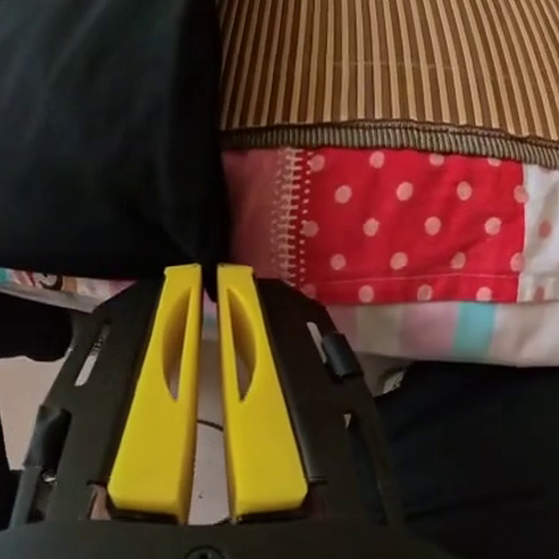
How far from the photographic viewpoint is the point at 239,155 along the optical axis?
21.7 cm

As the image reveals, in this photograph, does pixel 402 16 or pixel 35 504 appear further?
pixel 402 16

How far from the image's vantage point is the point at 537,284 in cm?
17.9

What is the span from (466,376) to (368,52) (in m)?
0.214

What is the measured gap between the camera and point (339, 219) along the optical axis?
201 millimetres

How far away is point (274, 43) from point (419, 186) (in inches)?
5.28

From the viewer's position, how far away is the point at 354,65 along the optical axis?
0.208m

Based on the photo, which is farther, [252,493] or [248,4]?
[248,4]

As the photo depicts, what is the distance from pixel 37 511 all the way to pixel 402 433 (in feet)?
0.754

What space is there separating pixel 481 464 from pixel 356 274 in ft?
0.412

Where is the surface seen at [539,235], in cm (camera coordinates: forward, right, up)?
(17.7, 14.1, 2.3)

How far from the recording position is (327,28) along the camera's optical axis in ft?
0.711

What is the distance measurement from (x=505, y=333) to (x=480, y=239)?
2.16 inches

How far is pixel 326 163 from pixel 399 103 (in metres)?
0.056

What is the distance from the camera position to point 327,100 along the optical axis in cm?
20.6

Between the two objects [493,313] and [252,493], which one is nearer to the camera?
[252,493]

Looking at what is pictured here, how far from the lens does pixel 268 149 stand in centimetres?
21.1

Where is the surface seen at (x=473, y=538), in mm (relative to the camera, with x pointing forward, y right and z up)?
(148, 101, -124)

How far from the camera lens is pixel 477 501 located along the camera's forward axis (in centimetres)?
16.0

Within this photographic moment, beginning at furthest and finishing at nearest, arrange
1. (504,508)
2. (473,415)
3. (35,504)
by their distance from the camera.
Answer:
(473,415) > (504,508) > (35,504)

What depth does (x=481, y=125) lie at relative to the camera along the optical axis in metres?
0.185

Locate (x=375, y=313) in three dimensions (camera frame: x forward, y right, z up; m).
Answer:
(0.210, 0.054, -0.019)

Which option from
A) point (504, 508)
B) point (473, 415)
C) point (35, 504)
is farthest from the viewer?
point (473, 415)
